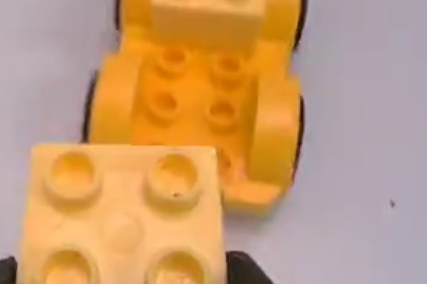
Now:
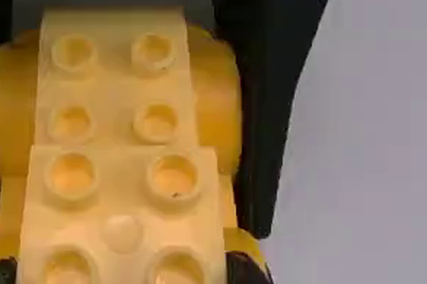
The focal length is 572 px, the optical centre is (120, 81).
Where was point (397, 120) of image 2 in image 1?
out of view
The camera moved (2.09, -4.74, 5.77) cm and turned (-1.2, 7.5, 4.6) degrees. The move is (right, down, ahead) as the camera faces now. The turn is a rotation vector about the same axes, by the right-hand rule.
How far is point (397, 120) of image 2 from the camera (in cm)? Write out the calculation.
Same point in image 1: out of view, so can't triangulate
Estimated depth: about 15.8 cm
